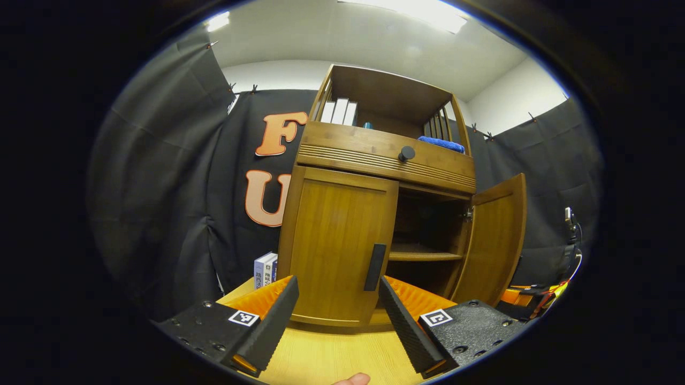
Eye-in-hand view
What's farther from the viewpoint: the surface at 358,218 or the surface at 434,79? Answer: The surface at 434,79.
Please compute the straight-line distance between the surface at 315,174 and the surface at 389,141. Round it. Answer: 0.24 m.
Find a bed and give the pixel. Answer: I can't tell, because I don't see any bed.
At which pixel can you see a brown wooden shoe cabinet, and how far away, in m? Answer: 374,160, 0.44 m
